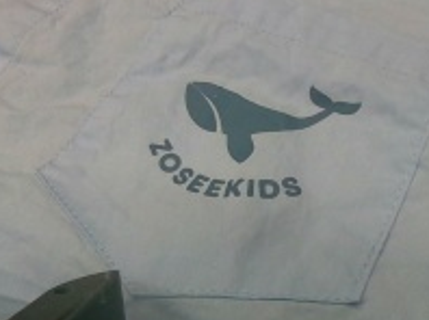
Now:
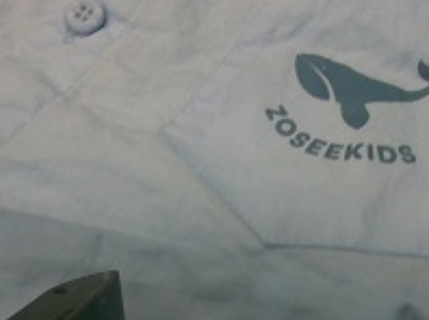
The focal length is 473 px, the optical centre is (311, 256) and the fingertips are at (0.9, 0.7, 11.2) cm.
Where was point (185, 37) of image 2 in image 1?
[71, 70]
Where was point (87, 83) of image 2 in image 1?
out of view
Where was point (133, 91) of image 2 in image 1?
[13, 130]
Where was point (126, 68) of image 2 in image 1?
[8, 104]
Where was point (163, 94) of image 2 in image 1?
[45, 131]
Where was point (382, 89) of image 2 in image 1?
[272, 117]
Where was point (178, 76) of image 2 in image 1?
[62, 112]
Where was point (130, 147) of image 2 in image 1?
[3, 192]
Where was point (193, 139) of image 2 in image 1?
[72, 180]
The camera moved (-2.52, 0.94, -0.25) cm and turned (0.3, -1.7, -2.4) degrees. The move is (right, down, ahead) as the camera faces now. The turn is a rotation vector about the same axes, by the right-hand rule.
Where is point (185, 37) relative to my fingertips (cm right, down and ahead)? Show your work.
Match in image 1: (71, 70)
Lens distortion: small
Without the rotation = (71, 70) rotated by (-0.3, 1.7, 2.4) degrees = (97, 66)
Disparity in x = 97 - 185 = -88 px
Pixels from centre = 97 - 311 = -214 px
Depth = (focal length * move right - pixels from centre * move ahead) / disparity = (473 * (-2.52) - (-214) * (-0.25)) / (-88) = (-1191.96 - 53.5) / (-88) = -1245.46 / (-88) = 14.2 cm
Right of the camera = (x - centre x) * depth / focal length = (185 - 311) * 14.2 / 473 = -3.8 cm
Down from the camera = (y - centre y) * depth / focal length = (37 - 256) * 14.2 / 473 = -6.6 cm
Offset = (right, down, depth) - fingertips = (-3.8, -6.6, 14.2) - (0.9, 0.7, 11.2) = (-4.7, -7.3, 3.0) cm
Would closing now pinch that exact spot? no
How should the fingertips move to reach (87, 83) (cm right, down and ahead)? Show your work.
Match in image 1: out of view, so can't triangulate
Estimated depth: about 13.0 cm
Right of the camera = (x - centre x) * depth / focal length = (87 - 311) * 13.0 / 473 = -6.2 cm
Down from the camera = (y - centre y) * depth / focal length = (83 - 256) * 13.0 / 473 = -4.8 cm
Offset = (right, down, depth) - fingertips = (-6.2, -4.8, 13.0) - (0.9, 0.7, 11.2) = (-7.1, -5.5, 1.8) cm
Would closing now pinch that exact spot? no
